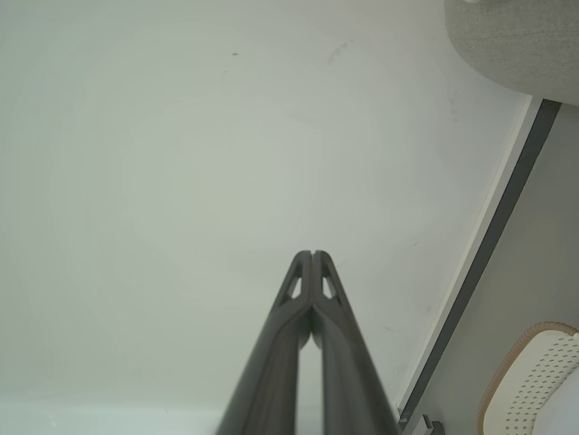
depth of the spot at pixel (398, 270) - 69 cm
shallower of the spot at pixel (274, 40) and the spot at pixel (271, 274) - The spot at pixel (274, 40)
the spot at pixel (117, 382) observed depth - 82 cm
